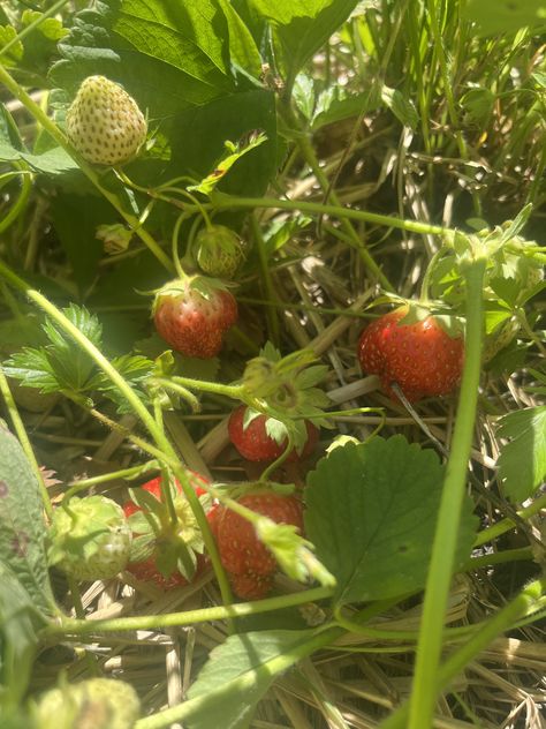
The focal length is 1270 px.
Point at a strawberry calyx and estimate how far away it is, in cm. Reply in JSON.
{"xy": [166, 532], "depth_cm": 36.0}
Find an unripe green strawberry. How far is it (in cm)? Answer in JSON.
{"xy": [105, 122], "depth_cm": 36.9}
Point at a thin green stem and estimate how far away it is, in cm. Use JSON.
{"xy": [449, 510], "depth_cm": 30.0}
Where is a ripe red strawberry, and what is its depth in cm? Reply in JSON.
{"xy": [168, 535], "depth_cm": 35.9}
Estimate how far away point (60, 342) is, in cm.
38.0
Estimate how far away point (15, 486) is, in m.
0.342
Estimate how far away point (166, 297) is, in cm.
39.8
